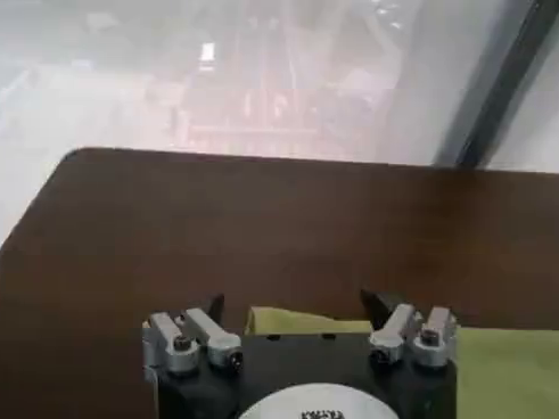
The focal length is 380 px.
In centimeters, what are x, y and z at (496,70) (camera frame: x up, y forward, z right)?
(19.2, 51.7, 30.0)

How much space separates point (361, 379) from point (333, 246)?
21.0cm

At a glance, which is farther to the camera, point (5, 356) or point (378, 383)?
point (5, 356)

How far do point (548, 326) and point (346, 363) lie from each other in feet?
0.776

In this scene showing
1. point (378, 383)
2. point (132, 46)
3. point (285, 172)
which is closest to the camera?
point (378, 383)

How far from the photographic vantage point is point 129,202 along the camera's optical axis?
354mm

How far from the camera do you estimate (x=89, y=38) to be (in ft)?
1.524

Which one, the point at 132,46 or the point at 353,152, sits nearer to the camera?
the point at 132,46

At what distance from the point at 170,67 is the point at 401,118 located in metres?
0.337

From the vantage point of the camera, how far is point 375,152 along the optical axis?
1.962ft

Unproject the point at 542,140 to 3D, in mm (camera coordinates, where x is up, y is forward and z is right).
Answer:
(112, 610, 428)

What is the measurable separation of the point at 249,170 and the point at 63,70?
0.304m

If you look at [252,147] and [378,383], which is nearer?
[378,383]

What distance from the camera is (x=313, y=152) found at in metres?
0.589

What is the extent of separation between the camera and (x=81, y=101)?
521 millimetres

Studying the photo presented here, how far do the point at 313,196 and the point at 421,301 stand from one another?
14.1cm

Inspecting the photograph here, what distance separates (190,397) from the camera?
0.366 ft

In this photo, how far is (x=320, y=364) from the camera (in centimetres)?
12.6

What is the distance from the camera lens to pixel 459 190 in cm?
39.2

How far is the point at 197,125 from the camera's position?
55.2 centimetres

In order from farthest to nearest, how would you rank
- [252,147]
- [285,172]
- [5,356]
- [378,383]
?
[252,147], [285,172], [5,356], [378,383]

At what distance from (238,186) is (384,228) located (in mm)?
148

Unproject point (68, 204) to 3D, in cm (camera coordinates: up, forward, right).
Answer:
(0.5, 34.7, -19.6)
